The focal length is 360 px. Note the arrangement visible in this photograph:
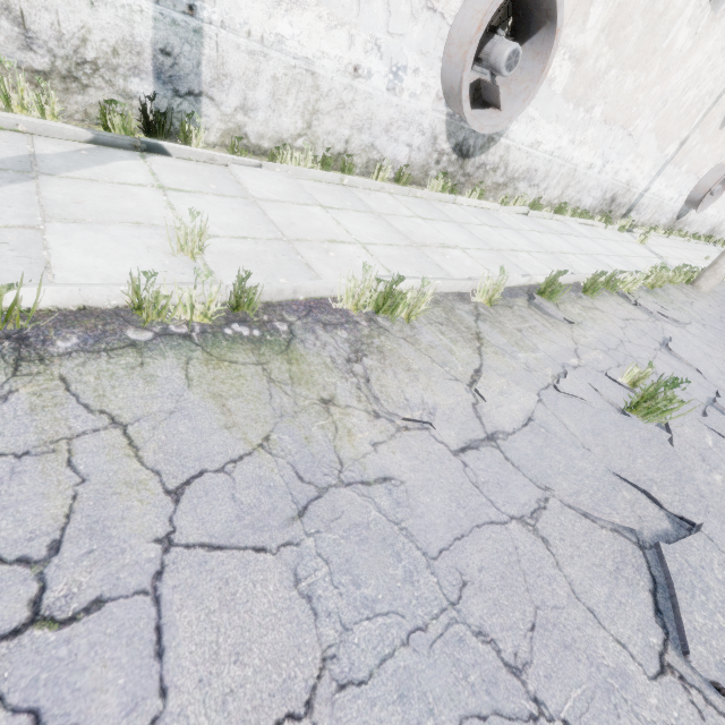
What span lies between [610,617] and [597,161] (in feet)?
43.5

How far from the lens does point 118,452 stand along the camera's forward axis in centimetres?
170

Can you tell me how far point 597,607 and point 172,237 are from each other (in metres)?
3.92

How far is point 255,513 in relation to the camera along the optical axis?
1.71m

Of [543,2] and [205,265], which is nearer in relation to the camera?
[205,265]

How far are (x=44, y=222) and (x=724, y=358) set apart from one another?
9113mm

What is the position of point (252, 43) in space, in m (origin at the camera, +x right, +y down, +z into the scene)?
(-1.45, -4.20, 4.77)

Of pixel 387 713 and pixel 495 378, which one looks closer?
pixel 387 713

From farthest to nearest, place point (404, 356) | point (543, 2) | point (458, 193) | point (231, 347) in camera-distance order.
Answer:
1. point (458, 193)
2. point (543, 2)
3. point (404, 356)
4. point (231, 347)

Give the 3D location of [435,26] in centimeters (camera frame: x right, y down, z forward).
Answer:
(118, -543, 586)

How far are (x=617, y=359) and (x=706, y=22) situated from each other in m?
11.5

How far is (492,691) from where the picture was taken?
150cm

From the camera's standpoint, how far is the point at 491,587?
5.98ft

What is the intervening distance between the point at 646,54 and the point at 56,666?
557 inches

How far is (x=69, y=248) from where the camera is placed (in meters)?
2.58

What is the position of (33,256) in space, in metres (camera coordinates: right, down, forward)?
(-2.24, -0.72, 2.47)

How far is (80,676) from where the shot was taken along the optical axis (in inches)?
45.5

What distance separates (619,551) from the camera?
89.2 inches

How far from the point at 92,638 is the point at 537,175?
12.1 m

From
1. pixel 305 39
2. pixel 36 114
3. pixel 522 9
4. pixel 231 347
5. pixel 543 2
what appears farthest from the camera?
pixel 522 9

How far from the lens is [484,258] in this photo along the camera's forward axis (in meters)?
5.74

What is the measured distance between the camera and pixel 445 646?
61.5 inches

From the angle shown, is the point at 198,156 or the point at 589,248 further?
the point at 589,248
